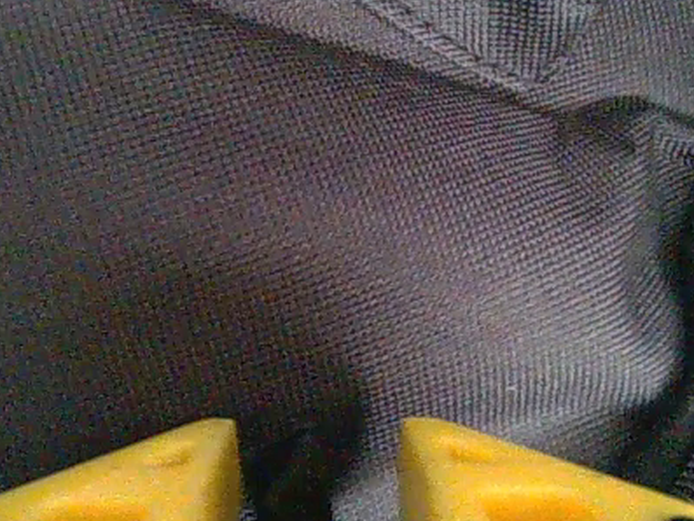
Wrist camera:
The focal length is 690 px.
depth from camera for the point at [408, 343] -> 10cm
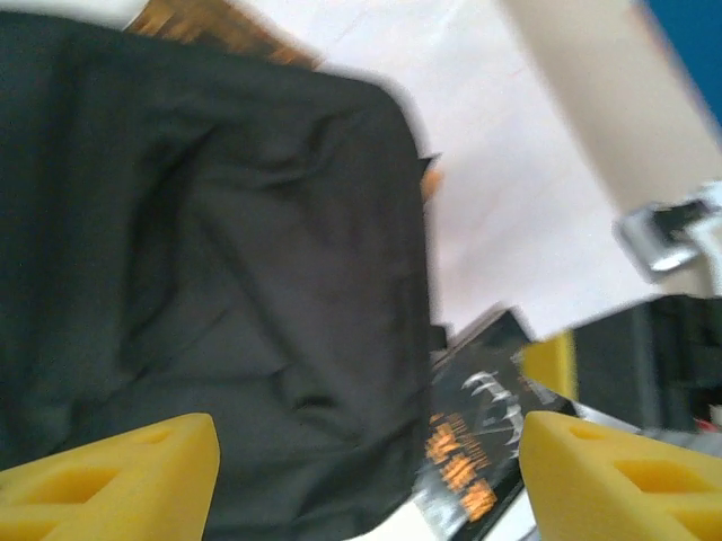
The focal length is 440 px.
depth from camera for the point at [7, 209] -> 25cm
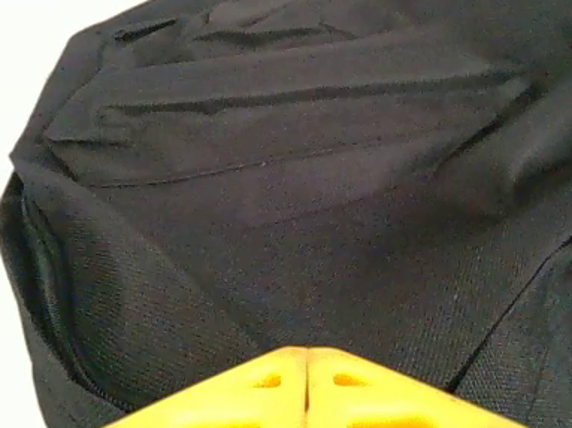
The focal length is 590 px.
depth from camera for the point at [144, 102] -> 38cm
